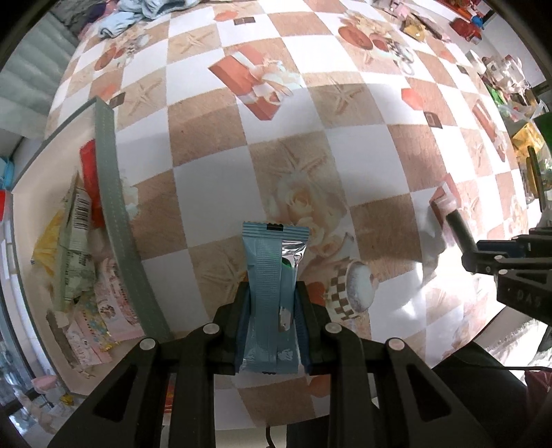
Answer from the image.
depth of the spot at pixel [146, 288] Answer: ~135 millimetres
So how far away from us is the spot at pixel [399, 358] in this picture? Answer: ~54 millimetres
What's the as-the-crow-flies distance from the spot at pixel [146, 288] to the spot at pixel [399, 358]? Answer: ~159 millimetres
Work out how far the spot at pixel [246, 176] is from the camera's viewpoint. Answer: ~138 millimetres
If I'm looking through this camera, how far away is the spot at pixel [133, 145]? Answer: ~139 millimetres
